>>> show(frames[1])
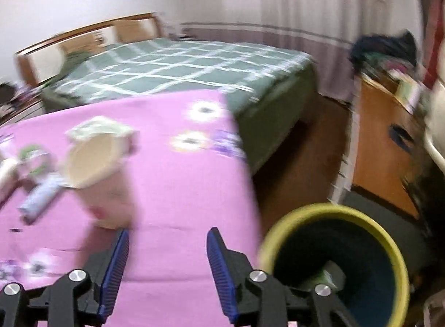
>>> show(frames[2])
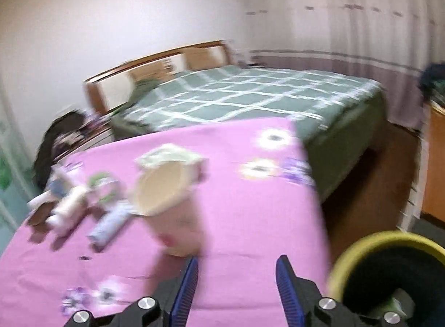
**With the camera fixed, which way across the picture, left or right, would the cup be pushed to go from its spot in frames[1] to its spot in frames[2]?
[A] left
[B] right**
B

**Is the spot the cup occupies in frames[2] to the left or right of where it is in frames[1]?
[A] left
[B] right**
B

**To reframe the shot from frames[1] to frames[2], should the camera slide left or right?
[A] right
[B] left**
B

